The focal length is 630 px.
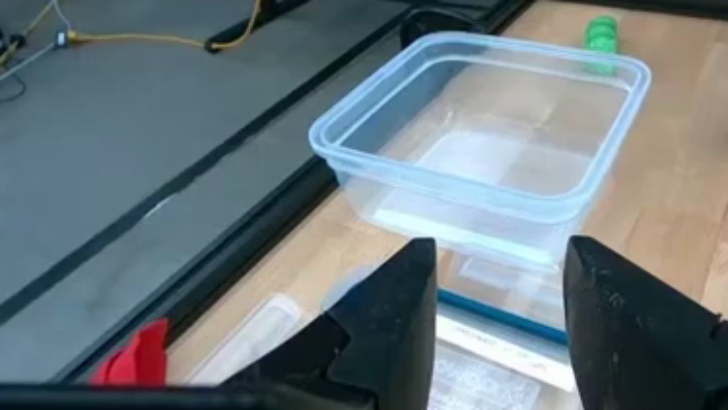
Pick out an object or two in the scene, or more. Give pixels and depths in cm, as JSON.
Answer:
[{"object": "tupperware", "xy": [480, 152], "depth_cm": 44.1}]

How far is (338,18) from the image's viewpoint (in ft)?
9.412

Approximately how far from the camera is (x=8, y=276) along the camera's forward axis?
1758 millimetres

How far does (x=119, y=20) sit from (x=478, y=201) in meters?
3.299

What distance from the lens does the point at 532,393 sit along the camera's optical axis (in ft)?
0.906

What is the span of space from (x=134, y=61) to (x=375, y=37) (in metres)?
1.034

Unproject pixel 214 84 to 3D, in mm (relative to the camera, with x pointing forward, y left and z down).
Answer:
(2503, 572, -471)

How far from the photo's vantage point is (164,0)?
3355 mm

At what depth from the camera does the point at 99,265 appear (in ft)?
5.672

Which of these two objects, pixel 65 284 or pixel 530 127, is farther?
pixel 65 284

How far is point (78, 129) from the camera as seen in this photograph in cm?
236.1

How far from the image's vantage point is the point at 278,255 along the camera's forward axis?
387 millimetres

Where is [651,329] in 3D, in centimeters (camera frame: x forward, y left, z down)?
(6.9, -3.3, 1.4)

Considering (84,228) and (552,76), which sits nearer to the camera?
(552,76)

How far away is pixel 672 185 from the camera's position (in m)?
0.382

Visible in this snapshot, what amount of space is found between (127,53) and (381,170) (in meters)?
2.819

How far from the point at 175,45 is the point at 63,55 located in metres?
0.514

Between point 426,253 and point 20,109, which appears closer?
point 426,253
